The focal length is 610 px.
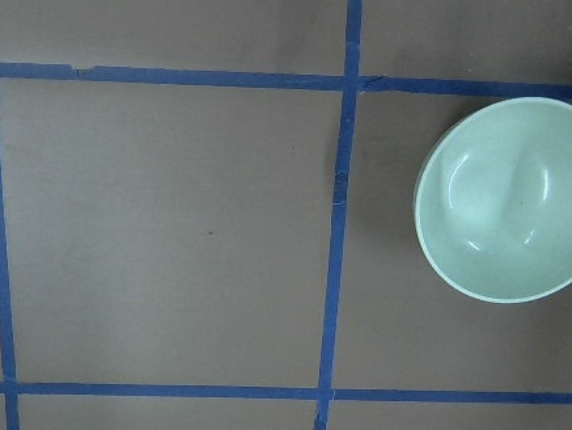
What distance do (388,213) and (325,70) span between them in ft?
0.37

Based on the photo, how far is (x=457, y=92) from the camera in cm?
43.5

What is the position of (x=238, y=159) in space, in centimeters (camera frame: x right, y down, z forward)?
(-3.4, -3.9, 43.2)

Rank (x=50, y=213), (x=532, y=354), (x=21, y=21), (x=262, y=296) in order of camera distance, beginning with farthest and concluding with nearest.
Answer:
(x=532, y=354), (x=262, y=296), (x=50, y=213), (x=21, y=21)

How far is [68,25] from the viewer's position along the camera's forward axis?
0.40 meters

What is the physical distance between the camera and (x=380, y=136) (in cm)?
43.8

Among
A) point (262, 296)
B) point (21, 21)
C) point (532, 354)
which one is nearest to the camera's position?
point (21, 21)

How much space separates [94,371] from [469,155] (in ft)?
1.06

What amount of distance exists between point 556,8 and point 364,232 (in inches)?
7.85

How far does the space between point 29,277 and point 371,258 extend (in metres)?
0.25

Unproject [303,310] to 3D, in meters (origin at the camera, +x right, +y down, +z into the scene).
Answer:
(0.013, 0.072, 0.463)

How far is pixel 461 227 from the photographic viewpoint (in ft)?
1.47

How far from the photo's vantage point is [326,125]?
1.419ft

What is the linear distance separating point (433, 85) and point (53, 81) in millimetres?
261

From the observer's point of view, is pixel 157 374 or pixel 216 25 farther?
pixel 157 374

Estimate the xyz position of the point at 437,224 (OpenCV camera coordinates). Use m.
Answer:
(0.106, 0.007, 0.433)

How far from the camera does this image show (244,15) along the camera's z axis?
1.348ft

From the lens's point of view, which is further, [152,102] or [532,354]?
[532,354]

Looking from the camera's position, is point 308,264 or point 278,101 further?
point 308,264

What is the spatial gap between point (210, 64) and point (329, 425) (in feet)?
0.96

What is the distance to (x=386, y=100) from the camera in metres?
0.43

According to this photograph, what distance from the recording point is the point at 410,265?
462 mm

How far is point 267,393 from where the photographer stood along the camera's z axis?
0.48 meters
